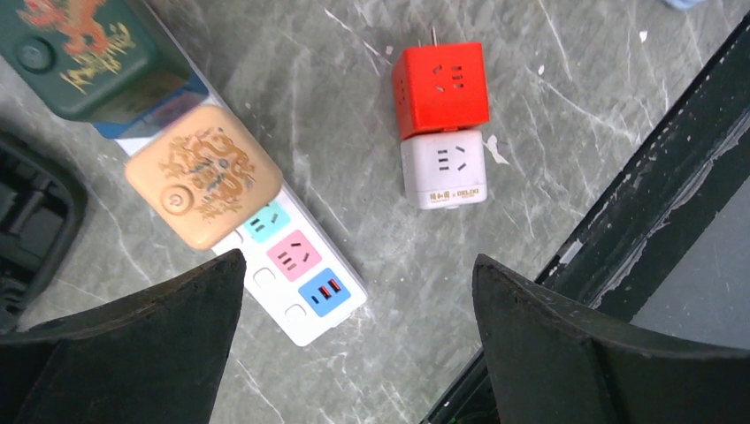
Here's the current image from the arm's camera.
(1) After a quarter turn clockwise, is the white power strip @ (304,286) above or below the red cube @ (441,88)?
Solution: Above
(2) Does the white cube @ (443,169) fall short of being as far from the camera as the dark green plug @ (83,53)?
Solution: No
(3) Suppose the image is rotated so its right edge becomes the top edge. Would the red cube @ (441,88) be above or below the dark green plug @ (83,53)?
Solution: Above
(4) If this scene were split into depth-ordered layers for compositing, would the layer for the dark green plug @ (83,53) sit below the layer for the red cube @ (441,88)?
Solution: No
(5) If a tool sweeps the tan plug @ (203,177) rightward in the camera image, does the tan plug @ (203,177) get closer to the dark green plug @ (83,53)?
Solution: No
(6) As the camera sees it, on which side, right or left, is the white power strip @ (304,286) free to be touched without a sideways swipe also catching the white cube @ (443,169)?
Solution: Left
